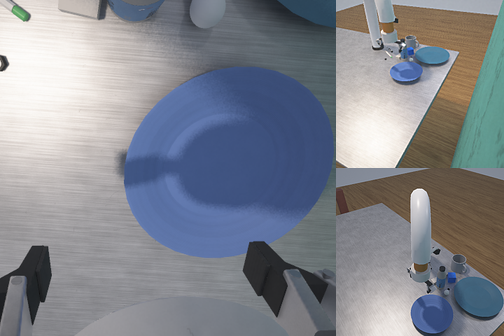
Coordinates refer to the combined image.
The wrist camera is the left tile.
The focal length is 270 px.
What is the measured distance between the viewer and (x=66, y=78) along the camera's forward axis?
23.3 centimetres

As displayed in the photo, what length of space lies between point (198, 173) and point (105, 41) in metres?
0.156

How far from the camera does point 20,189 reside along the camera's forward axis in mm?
266

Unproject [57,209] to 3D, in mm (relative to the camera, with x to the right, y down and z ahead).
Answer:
(-124, 46, 281)

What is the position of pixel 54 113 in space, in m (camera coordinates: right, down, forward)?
(-0.109, -0.053, 0.242)

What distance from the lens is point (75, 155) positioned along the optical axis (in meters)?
0.262

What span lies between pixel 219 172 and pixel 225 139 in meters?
0.035

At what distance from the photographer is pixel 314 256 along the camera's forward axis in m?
0.362

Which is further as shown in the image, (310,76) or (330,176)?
(330,176)

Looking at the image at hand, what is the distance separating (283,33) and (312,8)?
2.6 centimetres

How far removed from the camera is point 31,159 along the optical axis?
0.255 meters

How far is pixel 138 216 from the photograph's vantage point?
273 millimetres

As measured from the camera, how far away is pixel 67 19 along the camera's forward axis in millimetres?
215

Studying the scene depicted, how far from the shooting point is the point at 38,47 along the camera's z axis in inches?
8.61

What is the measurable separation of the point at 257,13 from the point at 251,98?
0.228 feet
